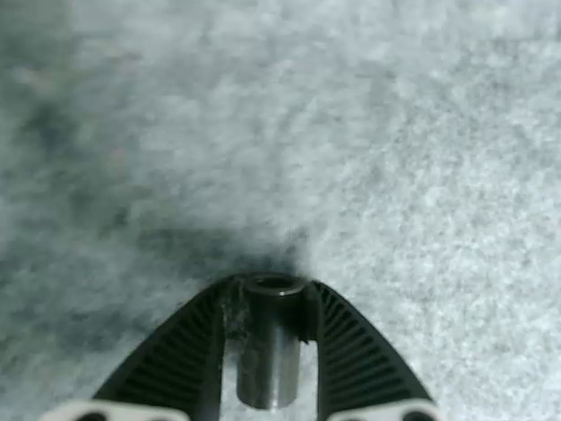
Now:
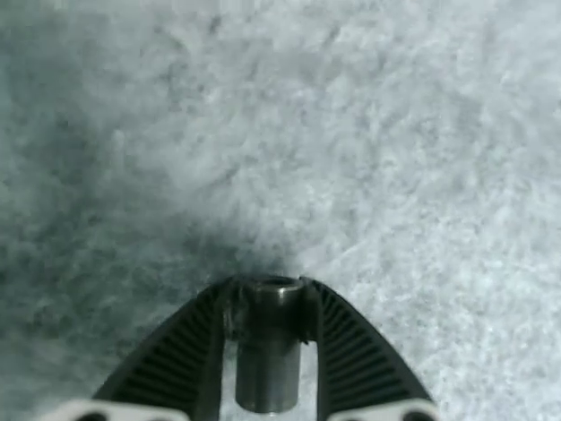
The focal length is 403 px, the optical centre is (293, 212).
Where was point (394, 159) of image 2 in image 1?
[305, 155]
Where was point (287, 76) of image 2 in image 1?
[169, 86]
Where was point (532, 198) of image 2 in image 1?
[468, 167]
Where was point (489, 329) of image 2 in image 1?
[437, 312]
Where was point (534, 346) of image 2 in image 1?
[489, 321]
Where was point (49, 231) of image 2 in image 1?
out of view
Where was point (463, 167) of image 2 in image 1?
[384, 149]
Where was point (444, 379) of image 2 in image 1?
hidden
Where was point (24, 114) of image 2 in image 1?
out of view
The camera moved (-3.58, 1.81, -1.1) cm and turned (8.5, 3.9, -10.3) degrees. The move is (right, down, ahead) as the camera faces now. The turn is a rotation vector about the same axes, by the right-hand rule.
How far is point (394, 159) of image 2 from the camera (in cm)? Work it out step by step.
Match in image 1: (305, 155)
Lens distortion: small
Without the rotation = (305, 155) rotated by (-8.5, -3.9, 10.3) degrees = (282, 215)
Disparity in x = 282 - 394 = -112 px
Pixels from centre = 282 - 293 = -11 px
Depth = (focal length · move right - pixels from centre · move ahead) / disparity = (403 · (-3.58) - (-11) · (-1.1)) / (-112) = (-1442.74 - 12.1) / (-112) = -1454.84 / (-112) = 13.0 cm
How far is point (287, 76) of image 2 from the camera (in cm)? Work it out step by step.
Match in image 1: (169, 86)
Lens distortion: small
Without the rotation = (169, 86) rotated by (-8.5, -3.9, 10.3) degrees = (163, 125)
Disparity in x = 163 - 287 = -124 px
Pixels from centre = 163 - 293 = -130 px
Depth = (focal length · move right - pixels from centre · move ahead) / disparity = (403 · (-3.58) - (-130) · (-1.1)) / (-124) = (-1442.74 - 143) / (-124) = -1585.74 / (-124) = 12.8 cm
